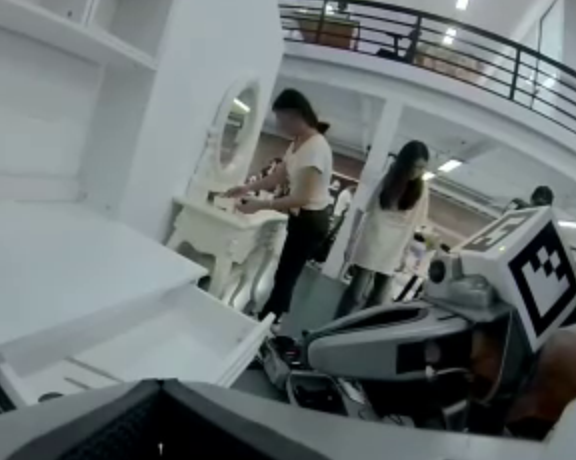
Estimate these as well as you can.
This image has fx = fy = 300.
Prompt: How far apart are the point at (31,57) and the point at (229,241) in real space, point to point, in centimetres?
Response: about 123.2 centimeters

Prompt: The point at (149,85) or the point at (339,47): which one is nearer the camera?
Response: the point at (149,85)

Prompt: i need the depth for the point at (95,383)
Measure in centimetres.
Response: about 42.2 centimeters

